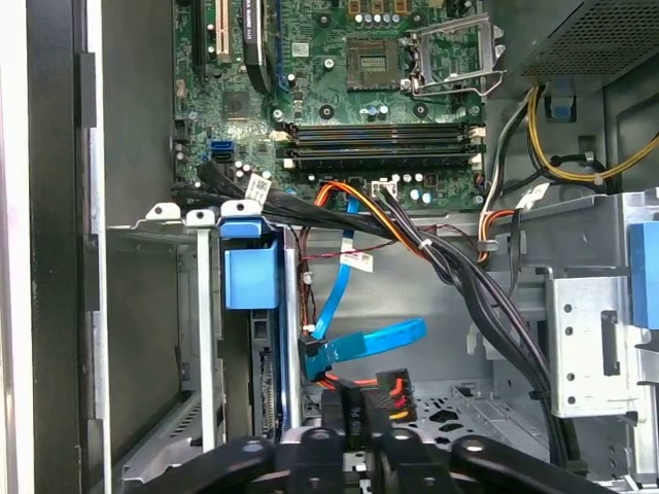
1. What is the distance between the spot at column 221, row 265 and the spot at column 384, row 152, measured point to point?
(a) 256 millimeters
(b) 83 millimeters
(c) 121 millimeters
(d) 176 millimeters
(d) 176 millimeters
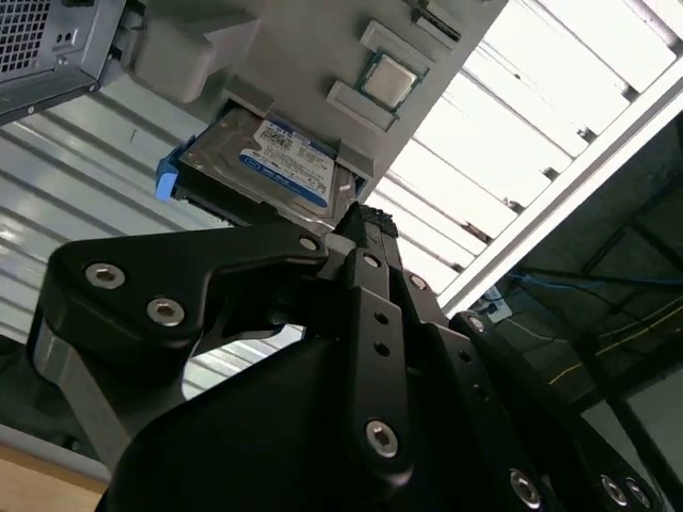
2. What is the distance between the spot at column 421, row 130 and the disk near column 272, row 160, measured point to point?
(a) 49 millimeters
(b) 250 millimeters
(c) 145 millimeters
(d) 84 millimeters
(c) 145 millimeters
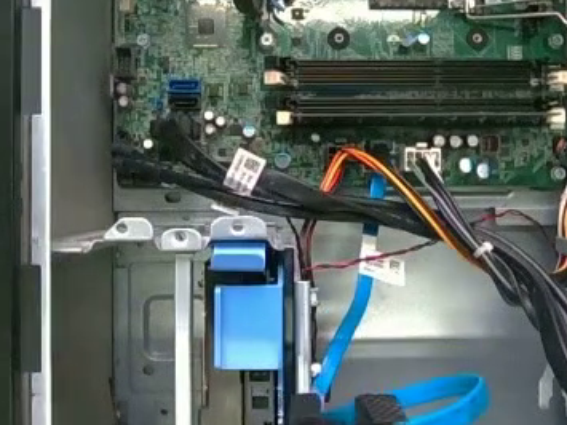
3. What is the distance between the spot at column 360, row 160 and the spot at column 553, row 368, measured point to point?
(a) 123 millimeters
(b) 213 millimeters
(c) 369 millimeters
(a) 123 millimeters
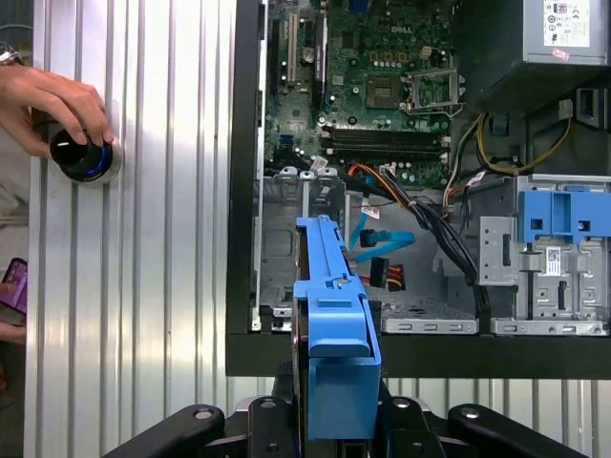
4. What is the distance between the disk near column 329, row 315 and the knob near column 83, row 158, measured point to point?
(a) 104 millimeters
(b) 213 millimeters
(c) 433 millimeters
(c) 433 millimeters
